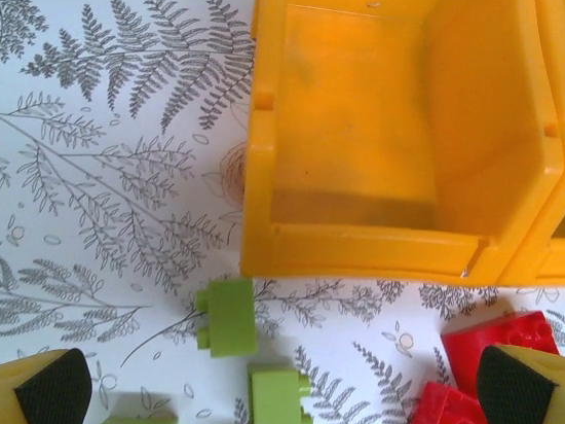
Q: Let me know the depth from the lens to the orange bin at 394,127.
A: 0.235 m
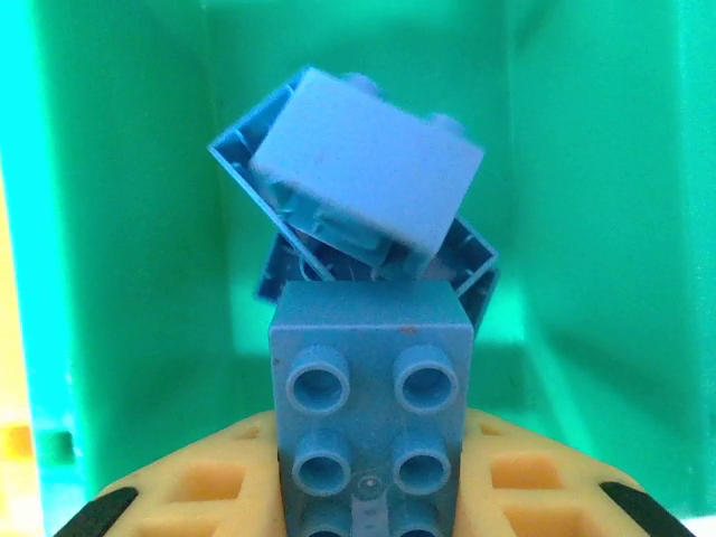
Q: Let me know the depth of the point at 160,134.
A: 0.106 m
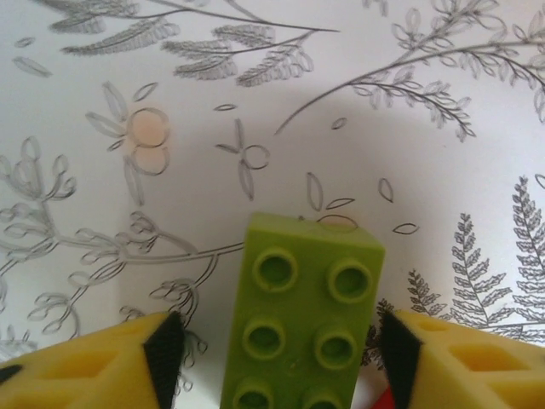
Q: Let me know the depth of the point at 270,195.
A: 0.091 m
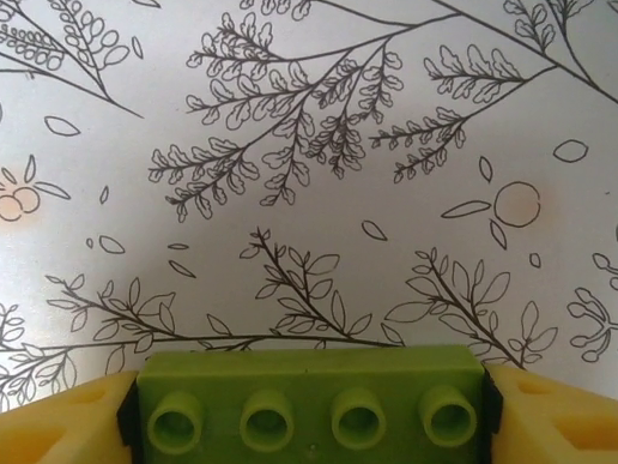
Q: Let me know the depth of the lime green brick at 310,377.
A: 0.084 m
